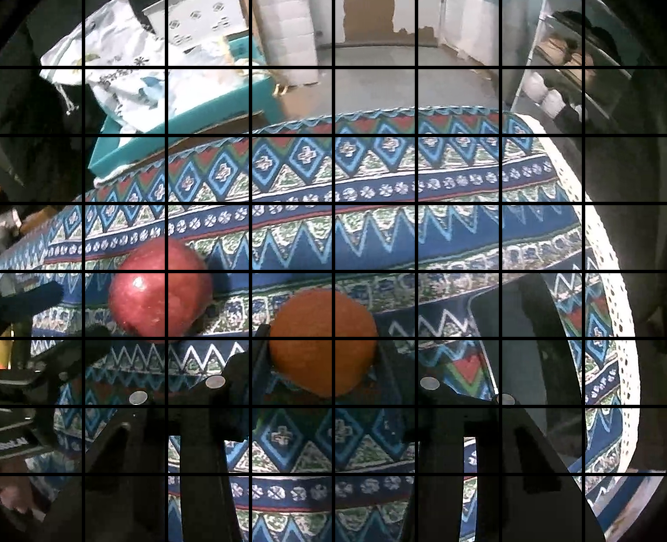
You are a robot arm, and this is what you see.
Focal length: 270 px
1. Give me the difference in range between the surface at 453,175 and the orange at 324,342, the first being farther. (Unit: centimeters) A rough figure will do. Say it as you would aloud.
Eleven centimetres.
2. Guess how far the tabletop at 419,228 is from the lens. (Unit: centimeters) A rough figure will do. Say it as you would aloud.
Nineteen centimetres.
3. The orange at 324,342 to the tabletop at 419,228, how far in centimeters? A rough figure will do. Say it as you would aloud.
Thirteen centimetres.
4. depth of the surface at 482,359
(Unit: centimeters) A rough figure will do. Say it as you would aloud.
Fifteen centimetres.
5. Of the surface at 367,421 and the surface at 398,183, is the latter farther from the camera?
Yes.
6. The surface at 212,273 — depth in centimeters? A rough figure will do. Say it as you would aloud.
Nineteen centimetres.
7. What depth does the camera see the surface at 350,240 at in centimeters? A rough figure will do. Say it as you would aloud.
Nineteen centimetres.
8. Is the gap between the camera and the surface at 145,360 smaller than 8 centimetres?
No.
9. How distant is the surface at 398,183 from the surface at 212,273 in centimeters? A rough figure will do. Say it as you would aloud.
Sixteen centimetres.
